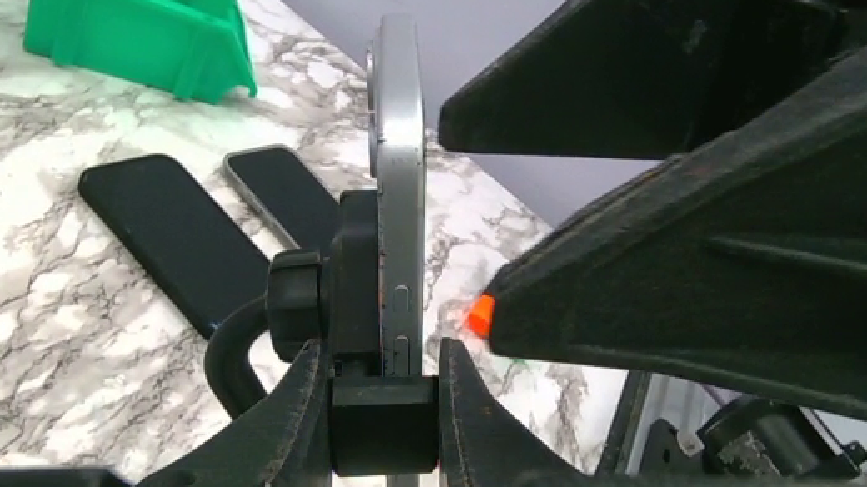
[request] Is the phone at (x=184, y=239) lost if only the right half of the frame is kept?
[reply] yes
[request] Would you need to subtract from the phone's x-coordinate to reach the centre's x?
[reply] no
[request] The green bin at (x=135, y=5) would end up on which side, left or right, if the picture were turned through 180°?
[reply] right
